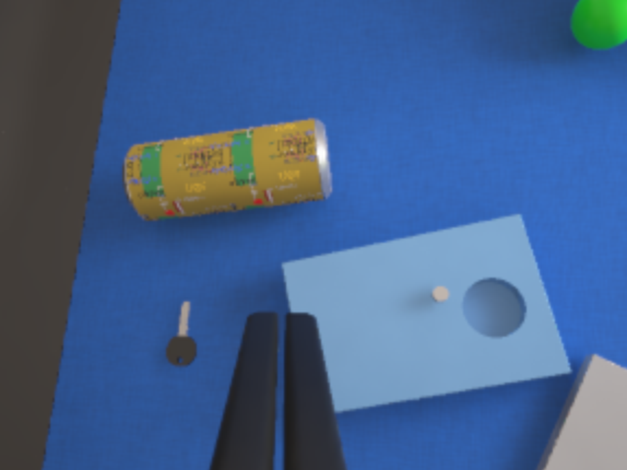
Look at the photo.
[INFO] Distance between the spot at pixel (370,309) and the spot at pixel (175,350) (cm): 13.4 cm
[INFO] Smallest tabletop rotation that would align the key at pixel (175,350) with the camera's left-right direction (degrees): 87 degrees
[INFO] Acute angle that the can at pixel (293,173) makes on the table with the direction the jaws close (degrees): 5 degrees
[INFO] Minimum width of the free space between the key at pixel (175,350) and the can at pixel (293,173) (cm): 5.9 cm
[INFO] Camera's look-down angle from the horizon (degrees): 71 degrees
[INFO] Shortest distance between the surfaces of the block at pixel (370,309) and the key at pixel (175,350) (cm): 7.0 cm
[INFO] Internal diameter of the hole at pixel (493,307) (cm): 3.5 cm
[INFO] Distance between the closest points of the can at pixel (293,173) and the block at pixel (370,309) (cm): 3.7 cm
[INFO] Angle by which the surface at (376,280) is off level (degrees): 0 degrees
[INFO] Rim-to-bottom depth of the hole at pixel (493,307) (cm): 1.1 cm
